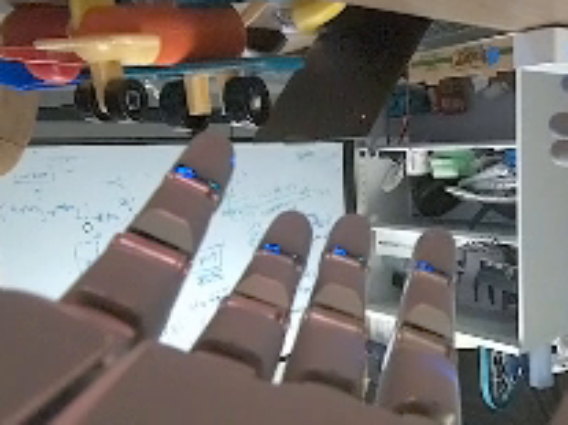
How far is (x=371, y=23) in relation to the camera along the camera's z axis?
2.500ft

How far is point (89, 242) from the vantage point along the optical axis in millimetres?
1882

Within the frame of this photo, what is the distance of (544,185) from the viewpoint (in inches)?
61.26

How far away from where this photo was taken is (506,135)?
1718 mm

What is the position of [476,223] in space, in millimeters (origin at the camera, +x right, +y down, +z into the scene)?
(634, 33, 1913)

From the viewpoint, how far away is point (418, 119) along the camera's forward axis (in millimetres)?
2123

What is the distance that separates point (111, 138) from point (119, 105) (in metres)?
1.261

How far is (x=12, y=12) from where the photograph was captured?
0.874 metres

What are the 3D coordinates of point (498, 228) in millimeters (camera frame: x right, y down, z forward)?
(677, 47, 1820)

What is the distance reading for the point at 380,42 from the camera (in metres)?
0.730

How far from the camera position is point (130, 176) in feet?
6.182

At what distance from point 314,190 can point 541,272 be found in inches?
31.90

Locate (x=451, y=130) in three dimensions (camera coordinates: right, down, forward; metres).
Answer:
(0.554, -0.251, 1.936)

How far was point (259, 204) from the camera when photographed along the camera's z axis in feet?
6.636
